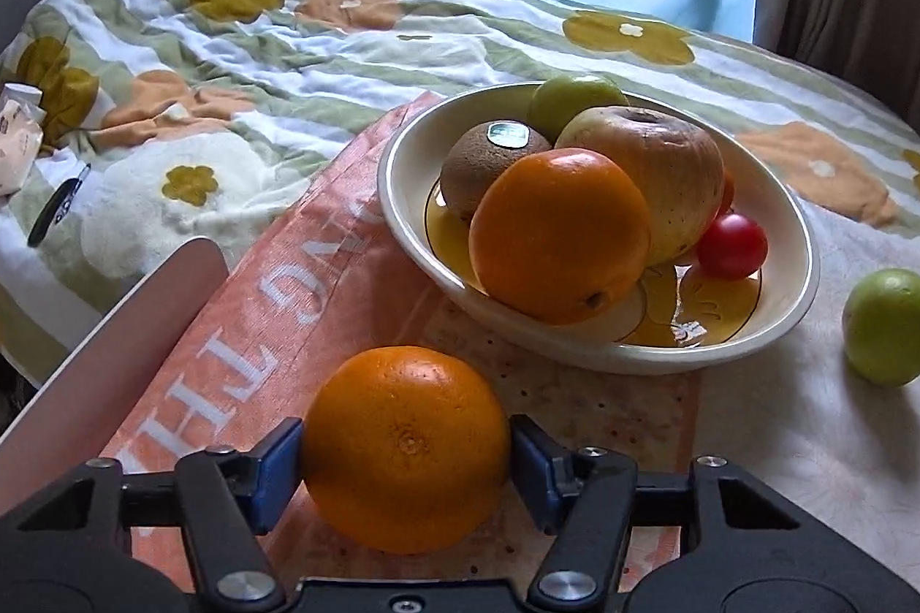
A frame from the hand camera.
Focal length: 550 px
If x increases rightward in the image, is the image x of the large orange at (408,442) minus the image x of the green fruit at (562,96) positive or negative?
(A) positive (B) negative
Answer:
(B)
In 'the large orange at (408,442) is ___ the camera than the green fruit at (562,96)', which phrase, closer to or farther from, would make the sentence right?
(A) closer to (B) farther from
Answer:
(A)
